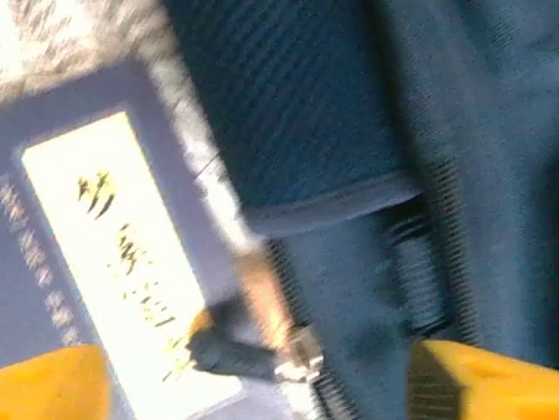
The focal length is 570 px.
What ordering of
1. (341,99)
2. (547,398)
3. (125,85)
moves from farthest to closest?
1. (125,85)
2. (341,99)
3. (547,398)

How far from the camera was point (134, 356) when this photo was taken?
179 mm

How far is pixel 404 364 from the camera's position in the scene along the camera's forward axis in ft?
0.504

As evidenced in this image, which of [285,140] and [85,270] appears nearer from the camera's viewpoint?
[285,140]

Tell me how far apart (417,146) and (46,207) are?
0.353 ft

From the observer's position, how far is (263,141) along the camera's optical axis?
13.8 centimetres

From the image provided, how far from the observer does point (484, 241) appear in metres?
0.141

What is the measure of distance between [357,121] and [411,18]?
0.027 m

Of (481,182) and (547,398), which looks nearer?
(547,398)

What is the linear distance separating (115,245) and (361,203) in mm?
76

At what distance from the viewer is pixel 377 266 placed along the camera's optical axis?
0.146 metres

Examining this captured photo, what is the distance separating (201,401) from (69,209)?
0.236ft

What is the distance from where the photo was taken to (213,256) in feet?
0.575

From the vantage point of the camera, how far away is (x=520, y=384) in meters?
0.077

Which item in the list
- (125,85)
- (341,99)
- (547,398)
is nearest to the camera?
(547,398)

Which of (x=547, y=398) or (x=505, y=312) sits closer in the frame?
(x=547, y=398)

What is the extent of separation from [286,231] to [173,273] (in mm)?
49

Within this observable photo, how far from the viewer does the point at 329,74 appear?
5.28 inches

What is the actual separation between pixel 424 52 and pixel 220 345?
100 mm

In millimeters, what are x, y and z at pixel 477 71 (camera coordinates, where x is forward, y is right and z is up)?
(138, 48, 34)

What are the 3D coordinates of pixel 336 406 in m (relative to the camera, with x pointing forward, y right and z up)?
(0.162, 0.015, -0.053)

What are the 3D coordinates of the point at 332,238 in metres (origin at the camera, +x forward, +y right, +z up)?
(0.146, 0.013, -0.007)

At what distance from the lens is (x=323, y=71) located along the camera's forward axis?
0.440 ft
